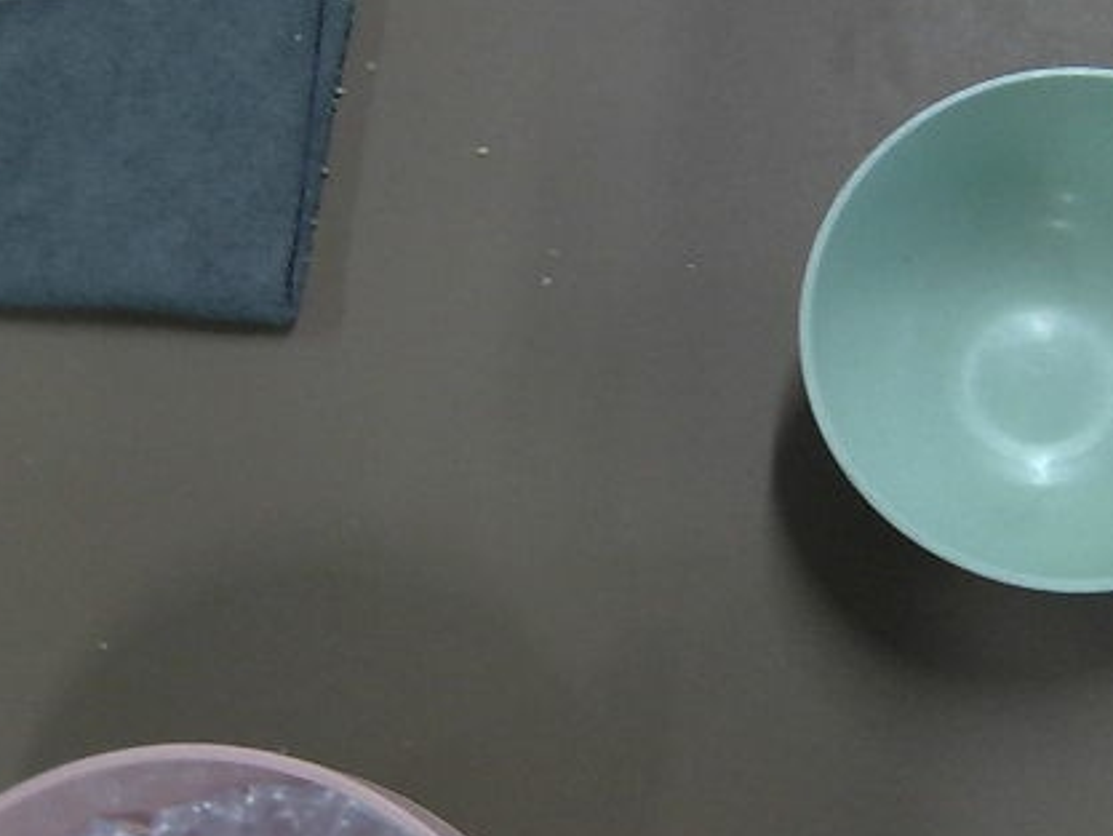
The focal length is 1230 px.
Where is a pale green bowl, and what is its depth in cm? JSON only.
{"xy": [1084, 313], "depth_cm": 35.8}
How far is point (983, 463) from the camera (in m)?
0.354
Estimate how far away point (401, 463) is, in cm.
38.7
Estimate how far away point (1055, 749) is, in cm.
34.6
